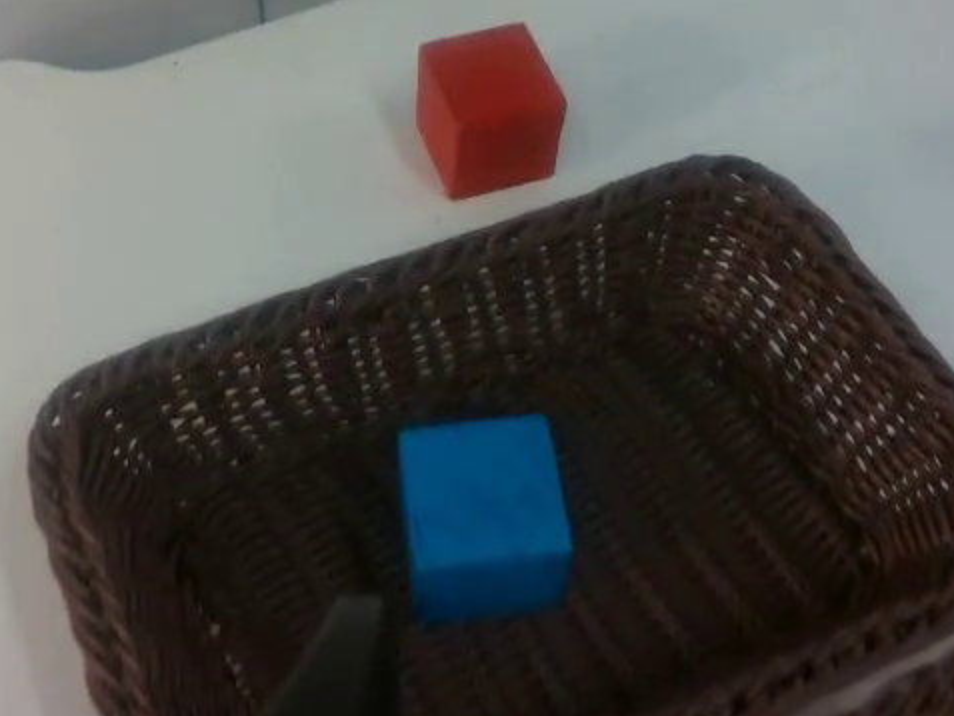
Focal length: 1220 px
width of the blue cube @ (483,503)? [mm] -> 50 mm.
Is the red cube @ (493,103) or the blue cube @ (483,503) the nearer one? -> The blue cube.
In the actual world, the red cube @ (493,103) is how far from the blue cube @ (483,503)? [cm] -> 19.2 cm.
